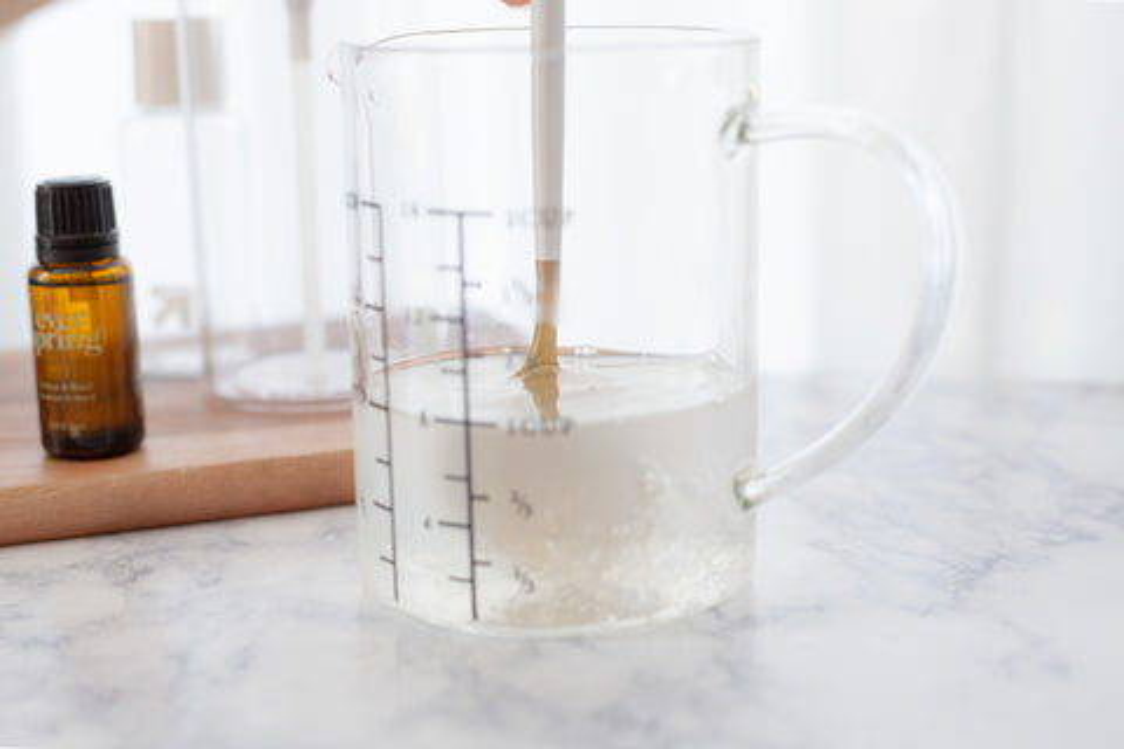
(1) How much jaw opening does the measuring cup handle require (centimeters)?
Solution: 5.8 centimetres
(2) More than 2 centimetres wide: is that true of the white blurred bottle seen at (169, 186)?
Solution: yes
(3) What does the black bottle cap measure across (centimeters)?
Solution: 2.1 centimetres
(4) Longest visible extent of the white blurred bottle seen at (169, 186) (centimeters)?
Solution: 11.9 centimetres
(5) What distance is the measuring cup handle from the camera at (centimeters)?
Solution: 48.8 centimetres
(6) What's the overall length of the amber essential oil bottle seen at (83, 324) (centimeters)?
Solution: 7.8 centimetres
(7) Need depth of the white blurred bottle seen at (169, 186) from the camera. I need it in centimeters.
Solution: 72.8 centimetres
